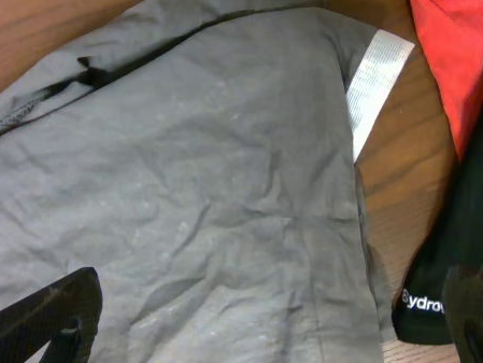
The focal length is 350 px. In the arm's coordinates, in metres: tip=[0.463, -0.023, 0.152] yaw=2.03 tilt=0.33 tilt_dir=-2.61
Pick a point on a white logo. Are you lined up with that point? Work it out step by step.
White logo: at (421, 303)
Where the gripper would land: (275, 193)
Offset right in the picture ≈ 0.108 m
Offset up in the picture ≈ -0.080 m
Picture right, in the arm's axes = (cos(yaw), sin(yaw)) = (cos(2.03), sin(2.03)) = (-0.443, 0.896)
Picture up, in the arm's axes = (-sin(yaw), cos(yaw)) = (-0.896, -0.443)
Move = offset right × picture right + offset up × picture up = 0.108 × (-0.443, 0.896) + (-0.080) × (-0.896, -0.443) = (0.024, 0.132) m
Goal = tip + move = (0.463, -0.023) + (0.024, 0.132) = (0.487, 0.109) m
Distance to move = √(0.024² + 0.132²) = 0.134 m
Lined up (within 0.02 m)? 0.134 ≥ 0.02, so no
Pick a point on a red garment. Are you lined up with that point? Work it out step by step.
Red garment: at (477, 11)
Where the gripper would land: (275, 193)
Offset right in the picture ≈ 0.132 m
Offset up in the picture ≈ 0.125 m
Picture right, in the arm's axes = (cos(yaw), sin(yaw)) = (cos(2.03), sin(2.03)) = (-0.443, 0.896)
Picture up, in the arm's axes = (-sin(yaw), cos(yaw)) = (-0.896, -0.443)
Move = offset right × picture right + offset up × picture up = 0.132 × (-0.443, 0.896) + 0.125 × (-0.896, -0.443) = (-0.170, 0.063) m
Goal = tip + move = (0.463, -0.023) + (-0.170, 0.063) = (0.293, 0.040) m
Distance to move = √((-0.170)² + 0.063²) = 0.181 m
Lined up (within 0.02 m)? 0.181 ≥ 0.02, so no
